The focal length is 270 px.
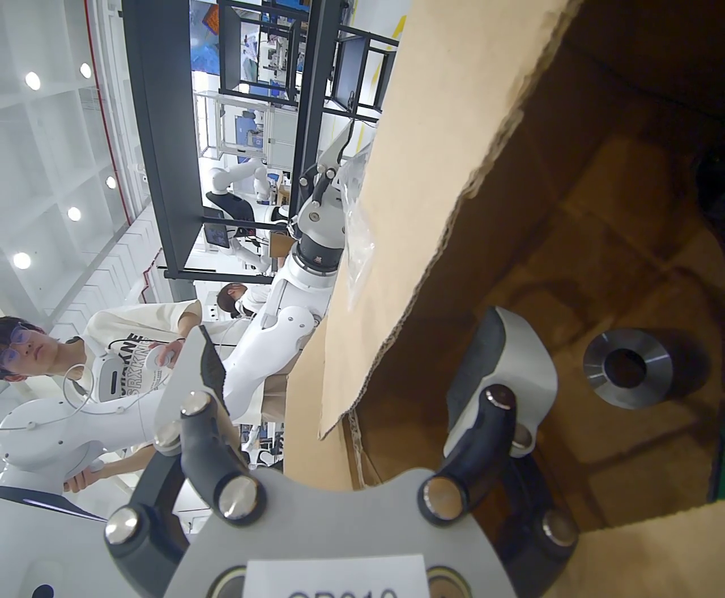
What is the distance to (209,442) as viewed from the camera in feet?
0.225

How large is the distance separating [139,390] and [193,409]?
1004 mm

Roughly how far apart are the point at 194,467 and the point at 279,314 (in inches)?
12.76

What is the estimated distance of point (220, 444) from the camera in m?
0.069

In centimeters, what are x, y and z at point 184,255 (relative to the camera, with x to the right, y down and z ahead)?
(-48.2, -13.6, 76.3)

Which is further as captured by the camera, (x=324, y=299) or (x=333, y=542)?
(x=324, y=299)

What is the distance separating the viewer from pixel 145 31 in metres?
0.432

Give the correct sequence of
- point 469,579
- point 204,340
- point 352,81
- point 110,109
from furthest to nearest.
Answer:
point 110,109 > point 352,81 > point 204,340 > point 469,579

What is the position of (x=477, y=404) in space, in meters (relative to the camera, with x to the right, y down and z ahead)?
(0.032, 0.027, 0.073)

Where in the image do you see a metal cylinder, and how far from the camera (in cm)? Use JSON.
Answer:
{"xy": [626, 369], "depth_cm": 13.1}

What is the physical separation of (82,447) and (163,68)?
73.5 cm

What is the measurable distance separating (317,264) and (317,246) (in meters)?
0.025

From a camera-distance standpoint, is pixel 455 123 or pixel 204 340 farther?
pixel 204 340

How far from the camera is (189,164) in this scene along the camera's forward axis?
73.7 cm

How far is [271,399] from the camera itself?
0.921m

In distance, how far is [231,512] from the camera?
0.172 feet

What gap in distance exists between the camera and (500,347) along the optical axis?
0.080 m

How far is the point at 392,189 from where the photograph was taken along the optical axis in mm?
112
